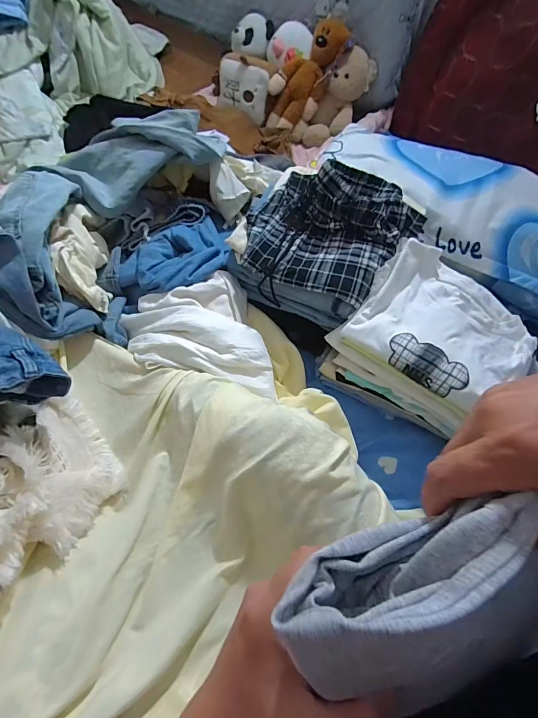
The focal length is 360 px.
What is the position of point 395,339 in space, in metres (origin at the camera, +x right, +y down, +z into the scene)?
(0.187, -0.029, 0.533)

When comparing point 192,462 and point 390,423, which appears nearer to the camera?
point 192,462

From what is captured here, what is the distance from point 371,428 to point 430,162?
589mm

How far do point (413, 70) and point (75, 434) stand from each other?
1.216 metres

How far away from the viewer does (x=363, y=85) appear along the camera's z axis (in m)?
1.023

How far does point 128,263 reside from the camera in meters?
0.667

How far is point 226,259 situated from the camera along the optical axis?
65.1 cm

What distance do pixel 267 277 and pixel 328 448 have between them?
1.023 feet

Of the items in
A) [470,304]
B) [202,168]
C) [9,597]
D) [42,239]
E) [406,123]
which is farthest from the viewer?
[406,123]

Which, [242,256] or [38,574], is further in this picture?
[242,256]

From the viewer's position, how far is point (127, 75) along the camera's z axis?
41.90 inches

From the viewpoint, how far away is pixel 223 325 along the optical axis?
587 mm

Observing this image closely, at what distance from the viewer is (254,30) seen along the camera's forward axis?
1.112 meters

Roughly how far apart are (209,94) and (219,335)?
104.2 cm

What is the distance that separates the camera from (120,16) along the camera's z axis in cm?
105.1

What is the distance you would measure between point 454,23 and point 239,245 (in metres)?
0.820

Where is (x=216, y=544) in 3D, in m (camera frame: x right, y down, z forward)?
(-0.065, 0.231, 0.450)

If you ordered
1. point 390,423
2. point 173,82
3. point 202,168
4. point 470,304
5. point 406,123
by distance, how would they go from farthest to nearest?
1. point 173,82
2. point 406,123
3. point 202,168
4. point 390,423
5. point 470,304

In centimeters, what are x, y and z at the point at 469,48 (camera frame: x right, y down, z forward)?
(47.9, -74.0, 86.4)

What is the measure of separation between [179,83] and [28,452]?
4.828 ft

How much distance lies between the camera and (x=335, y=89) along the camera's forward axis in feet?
3.382

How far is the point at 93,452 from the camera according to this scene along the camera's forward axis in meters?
0.518

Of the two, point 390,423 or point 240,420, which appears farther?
point 390,423
